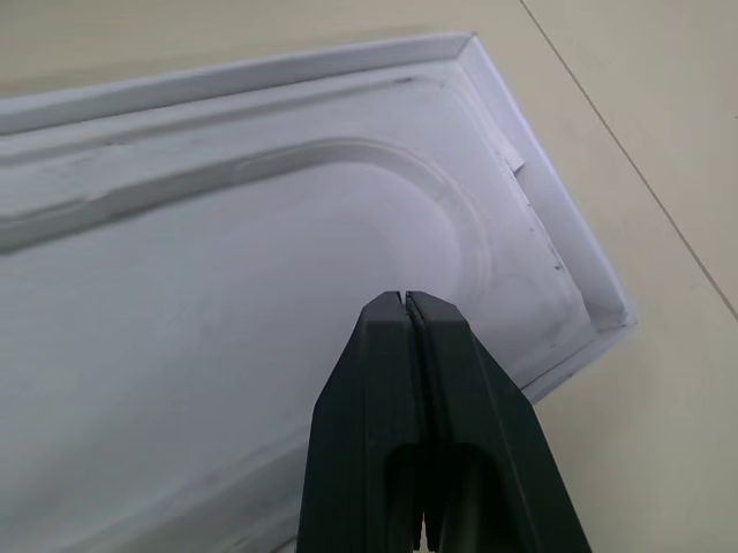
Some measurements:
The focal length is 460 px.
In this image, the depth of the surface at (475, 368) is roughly three inches.
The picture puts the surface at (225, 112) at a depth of four inches.
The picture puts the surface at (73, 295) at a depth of three inches.
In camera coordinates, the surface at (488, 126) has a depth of five inches.
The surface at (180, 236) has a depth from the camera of four inches.
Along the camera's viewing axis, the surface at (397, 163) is five inches out.
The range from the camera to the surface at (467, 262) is five inches.
